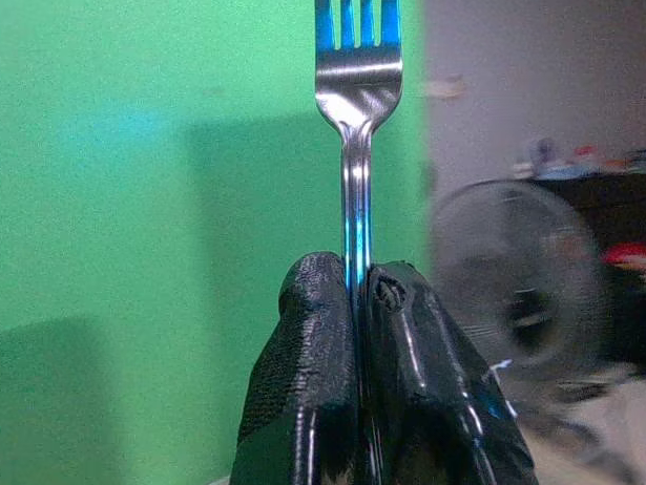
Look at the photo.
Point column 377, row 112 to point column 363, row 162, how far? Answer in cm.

1.4 centimeters

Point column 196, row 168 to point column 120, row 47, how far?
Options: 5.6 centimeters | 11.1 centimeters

11.1 centimeters

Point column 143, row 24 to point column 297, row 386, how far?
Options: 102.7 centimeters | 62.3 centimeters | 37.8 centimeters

37.8 centimeters

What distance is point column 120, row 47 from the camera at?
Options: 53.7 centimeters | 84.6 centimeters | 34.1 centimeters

34.1 centimeters

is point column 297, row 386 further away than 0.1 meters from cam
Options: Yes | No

No

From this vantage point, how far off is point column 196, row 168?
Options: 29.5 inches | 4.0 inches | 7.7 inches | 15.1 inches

15.1 inches

